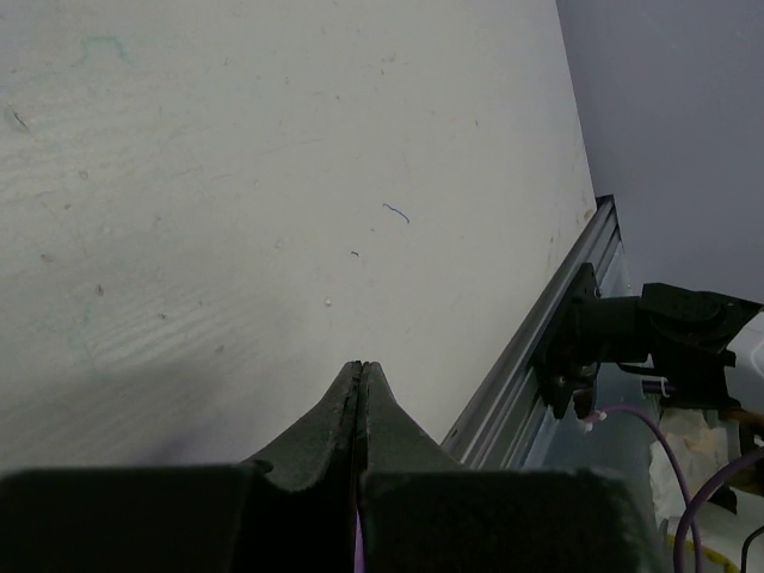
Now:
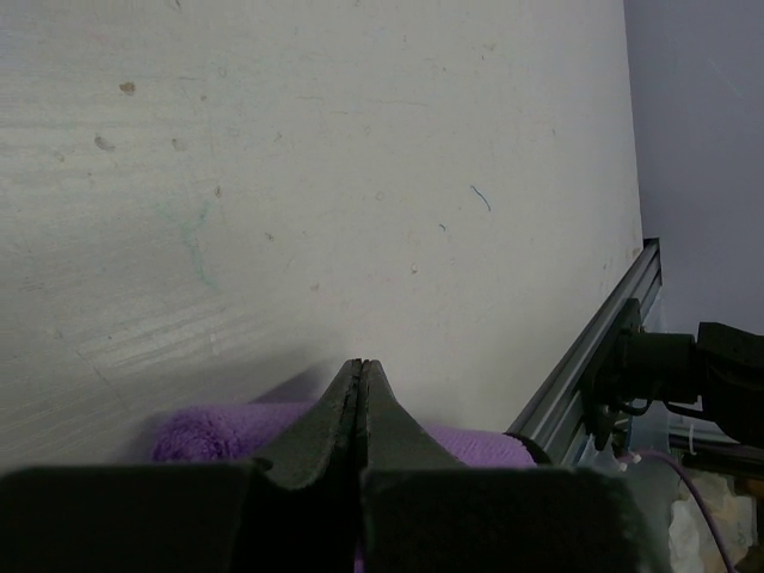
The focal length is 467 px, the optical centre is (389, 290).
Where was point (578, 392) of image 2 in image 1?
[531, 368]
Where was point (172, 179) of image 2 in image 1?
[47, 293]
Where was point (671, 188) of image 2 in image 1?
[618, 144]
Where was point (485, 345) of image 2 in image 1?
[418, 352]
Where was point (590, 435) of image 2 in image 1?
[548, 406]
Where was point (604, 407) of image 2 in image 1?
[559, 379]
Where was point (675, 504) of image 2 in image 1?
[653, 445]
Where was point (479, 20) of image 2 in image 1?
[373, 35]
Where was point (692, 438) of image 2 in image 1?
[664, 383]
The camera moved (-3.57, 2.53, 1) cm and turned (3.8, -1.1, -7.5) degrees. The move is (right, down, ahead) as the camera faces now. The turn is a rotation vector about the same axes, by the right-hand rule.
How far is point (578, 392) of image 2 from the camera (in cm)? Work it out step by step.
Same point in image 1: (531, 368)
Lens distortion: small
With the camera's turn undone = (531, 368) rotated by (-3.8, 1.1, 7.5) degrees = (529, 420)
Parallax in x = 529 - 578 = -49 px
Pixels from centre = 529 - 389 = 140 px
Depth = (focal length * move right - pixels from centre * move ahead) / parallax = (467 * (-3.57) - 140 * 1) / (-49) = (-1667.19 - 140) / (-49) = -1807.19 / (-49) = 36.9 cm
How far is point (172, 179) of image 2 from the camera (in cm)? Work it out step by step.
Same point in image 1: (47, 293)
Lens distortion: small
With the camera's turn undone = (47, 293) rotated by (-3.8, 1.1, 7.5) degrees = (61, 280)
Parallax in x = 61 - 172 = -111 px
Pixels from centre = 61 - 389 = -328 px
Depth = (focal length * move right - pixels from centre * move ahead) / parallax = (467 * (-3.57) - (-328) * 1) / (-111) = (-1667.19 - (-328)) / (-111) = -1339.19 / (-111) = 12.1 cm
